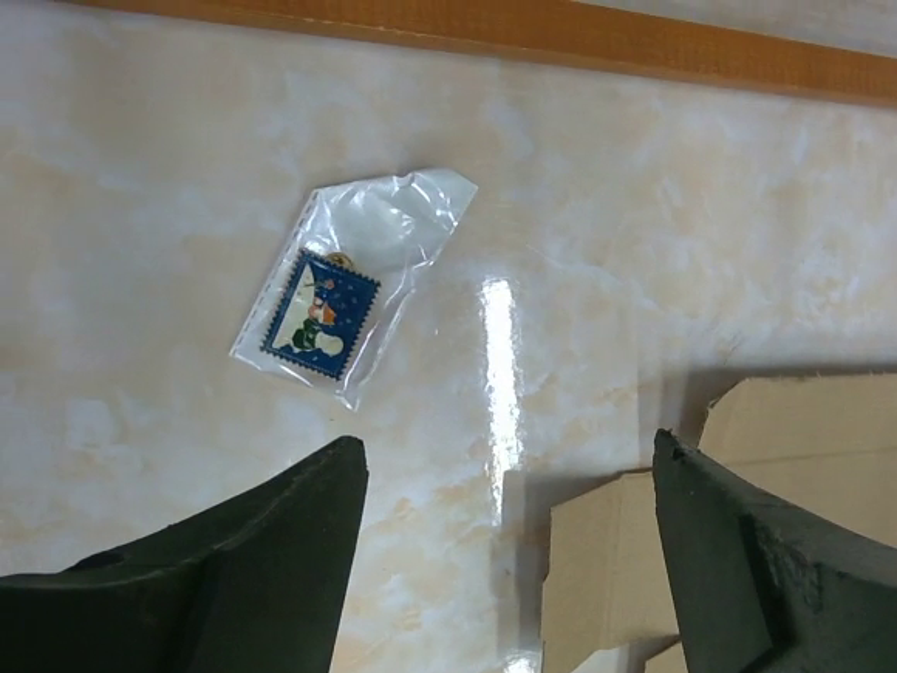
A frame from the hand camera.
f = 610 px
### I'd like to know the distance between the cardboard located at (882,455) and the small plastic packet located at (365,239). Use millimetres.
319 millimetres

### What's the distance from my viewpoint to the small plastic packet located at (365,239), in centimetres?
21.7 centimetres

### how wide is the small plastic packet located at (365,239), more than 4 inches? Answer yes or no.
No

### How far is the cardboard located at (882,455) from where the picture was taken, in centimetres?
35.2 centimetres

